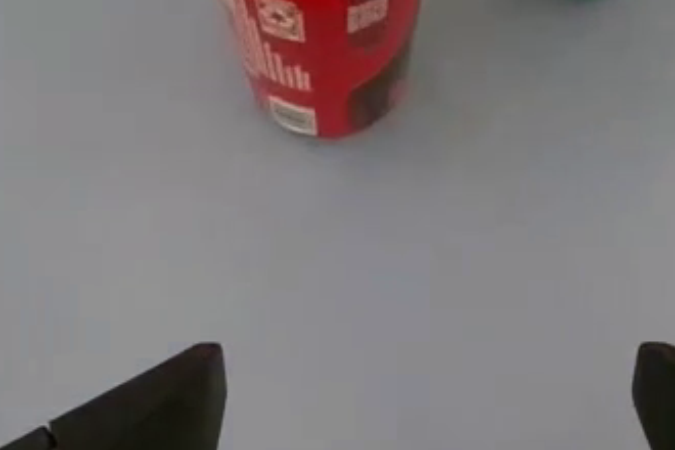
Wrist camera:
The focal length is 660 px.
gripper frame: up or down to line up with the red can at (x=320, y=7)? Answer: Up.
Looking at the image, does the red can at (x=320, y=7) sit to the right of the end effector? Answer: No
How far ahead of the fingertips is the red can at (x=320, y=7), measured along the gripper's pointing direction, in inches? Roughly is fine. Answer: 3 in.
